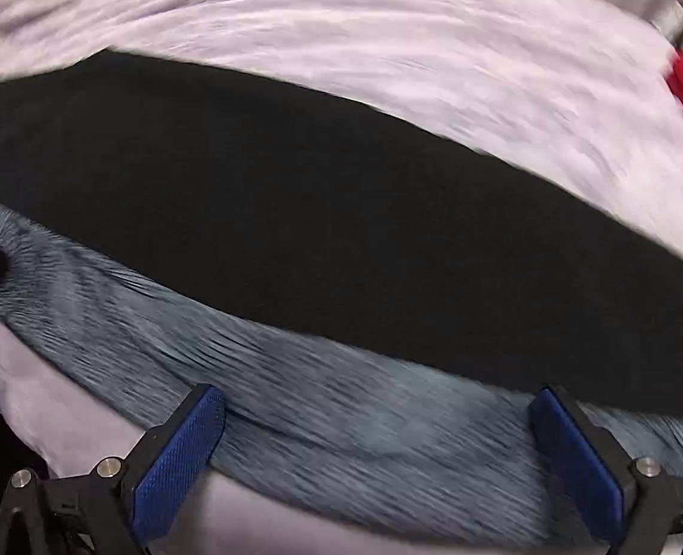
1. what is distance of the spot at (492,115) to the camera
20.6 centimetres.
2. The spot at (296,52) vs the spot at (503,303), which is nearer the lens?
The spot at (503,303).
3. From where this photo was taken, how far away is the spot at (366,3)?
31.5 centimetres.
4. The spot at (136,119) and the spot at (475,249): which is further from the camera?
The spot at (136,119).
5. How far away does the spot at (209,18) sit from the point where this was shot?
29.6 centimetres.
